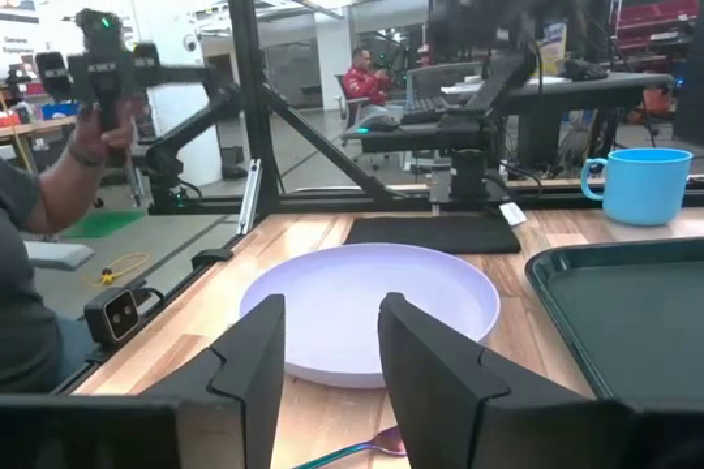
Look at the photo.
Operator: How far ahead, along the approach direction, is the tray at (621, 291) from the gripper fingers? (in cm) Answer in a sentence.
Robot: Along the gripper's pointing direction, the tray at (621, 291) lies ahead of the fingertips by 28.1 centimetres.
Operator: Which side would I find the tray at (621, 291) on relative to my fingers, left or right? Answer in a sentence.
Robot: To grasp the tray at (621, 291), the jaws have to slide right.
Operator: How far is it, along the gripper's heading, from the fingertips to the spoon at (386, 443)? (in cm) Answer in a sentence.
Robot: The approach-axis offset between the TCP and the spoon at (386, 443) is 12.6 centimetres.
Operator: Find the left/right offset of the spoon at (386, 443) relative to the tips of the gripper. (in cm) Answer in a sentence.
Robot: Relative to the jaws, the side-to-side position of the spoon at (386, 443) is 5.4 centimetres right.
